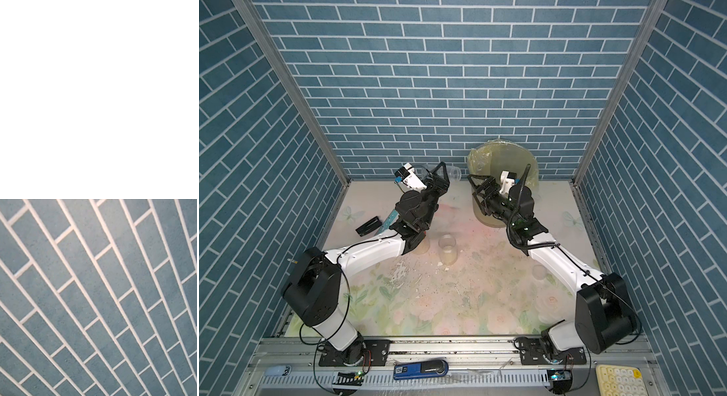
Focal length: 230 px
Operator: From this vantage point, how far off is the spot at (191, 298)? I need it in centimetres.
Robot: 55.3 centimeters
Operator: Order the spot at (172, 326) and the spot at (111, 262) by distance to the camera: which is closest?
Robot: the spot at (111, 262)
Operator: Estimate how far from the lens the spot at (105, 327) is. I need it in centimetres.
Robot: 47.8 centimeters
